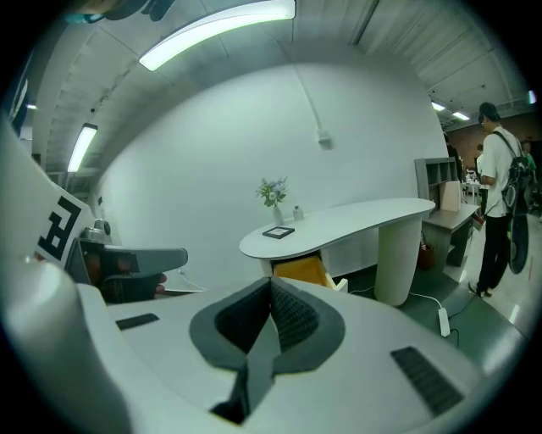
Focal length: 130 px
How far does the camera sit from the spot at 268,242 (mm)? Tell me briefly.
Somewhere near 591 mm.
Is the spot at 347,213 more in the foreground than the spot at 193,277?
yes
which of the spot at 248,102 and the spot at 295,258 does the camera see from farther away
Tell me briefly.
The spot at 248,102 lies farther out.
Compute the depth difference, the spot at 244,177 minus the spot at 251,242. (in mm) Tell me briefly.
About 335 mm further away.
